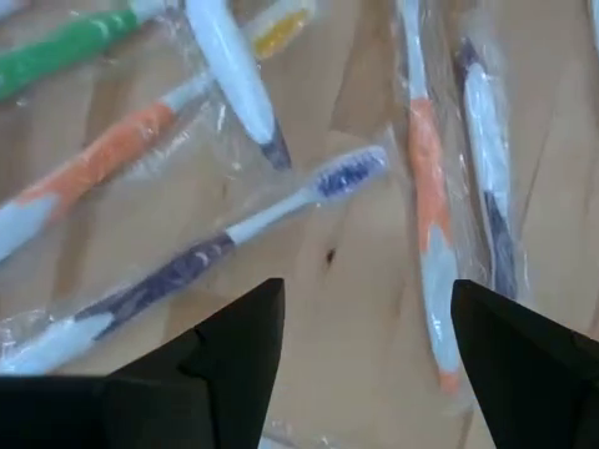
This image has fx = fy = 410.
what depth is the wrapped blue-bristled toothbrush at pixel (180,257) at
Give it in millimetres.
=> 158 millimetres
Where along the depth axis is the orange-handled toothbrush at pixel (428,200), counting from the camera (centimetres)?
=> 16.1 centimetres
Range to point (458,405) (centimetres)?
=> 16.8 centimetres
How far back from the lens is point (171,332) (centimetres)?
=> 16.0 centimetres
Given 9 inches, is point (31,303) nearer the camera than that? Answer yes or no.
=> yes
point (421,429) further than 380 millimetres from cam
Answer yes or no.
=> no
